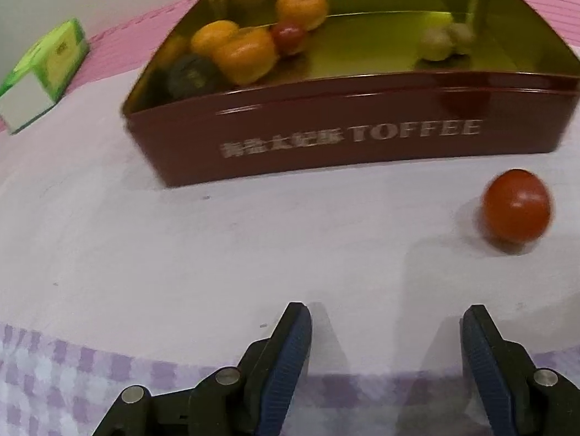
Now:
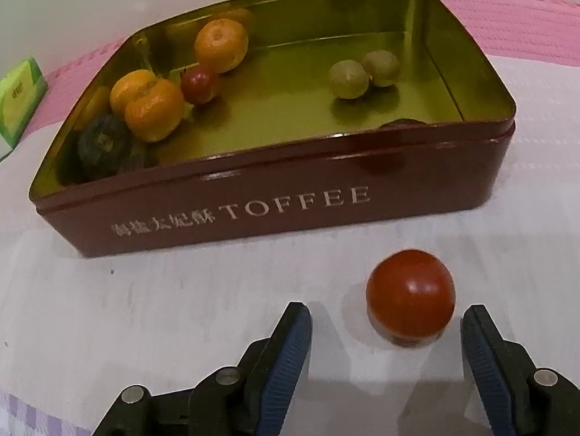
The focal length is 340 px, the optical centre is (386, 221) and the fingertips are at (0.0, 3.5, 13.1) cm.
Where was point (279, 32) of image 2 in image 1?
[352, 4]
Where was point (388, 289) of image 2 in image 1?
[502, 197]
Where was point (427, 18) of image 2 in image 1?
[489, 1]
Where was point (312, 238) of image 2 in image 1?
[419, 166]
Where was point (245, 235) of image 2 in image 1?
[355, 161]
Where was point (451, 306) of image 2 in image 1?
[549, 217]
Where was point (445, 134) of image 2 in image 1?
[528, 82]
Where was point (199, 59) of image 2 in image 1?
[280, 18]
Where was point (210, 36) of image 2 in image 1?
out of view
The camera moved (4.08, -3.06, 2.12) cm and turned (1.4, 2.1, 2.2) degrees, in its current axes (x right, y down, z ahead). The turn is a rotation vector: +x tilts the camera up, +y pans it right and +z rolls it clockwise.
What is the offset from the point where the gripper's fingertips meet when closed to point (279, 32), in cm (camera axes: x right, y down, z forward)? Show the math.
In image 1: (352, 4)
Lens distortion: too large to triangulate
Depth ≈ 22.7 cm
Right of the camera ≈ -8.4 cm
Down from the camera ≈ -14.8 cm
Offset = (right, down, depth) - fingertips = (-8.4, -14.8, 22.7) - (0.0, 3.5, 13.1) = (-8.4, -18.3, 9.6) cm
Between the fingers? no
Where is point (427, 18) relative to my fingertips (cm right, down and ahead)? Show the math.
In image 1: (489, 1)
Lens distortion: too large to triangulate
Depth ≈ 20.9 cm
Right of the camera ≈ 2.9 cm
Down from the camera ≈ -14.4 cm
Offset = (right, down, depth) - fingertips = (2.9, -14.4, 20.9) - (0.0, 3.5, 13.1) = (2.9, -17.9, 7.8) cm
Between the fingers? no
